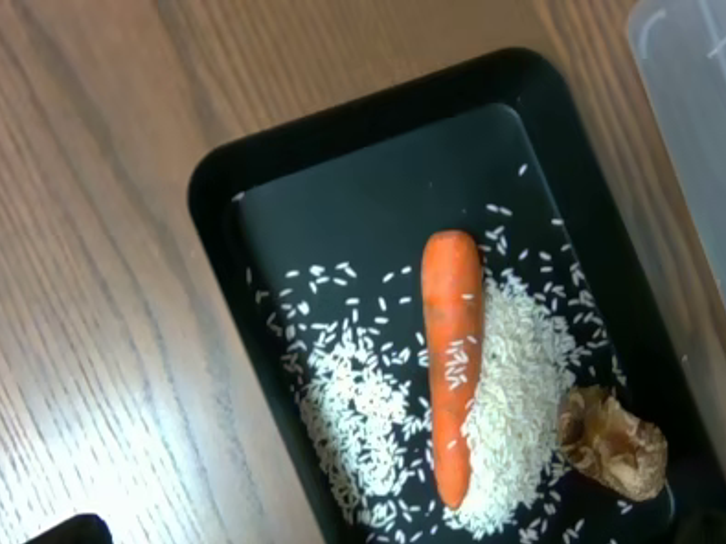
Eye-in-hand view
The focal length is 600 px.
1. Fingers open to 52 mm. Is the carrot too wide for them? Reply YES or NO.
NO
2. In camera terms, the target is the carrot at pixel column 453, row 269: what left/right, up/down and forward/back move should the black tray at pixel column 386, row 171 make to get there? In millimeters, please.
32 mm to the right, 53 mm down and 23 mm back
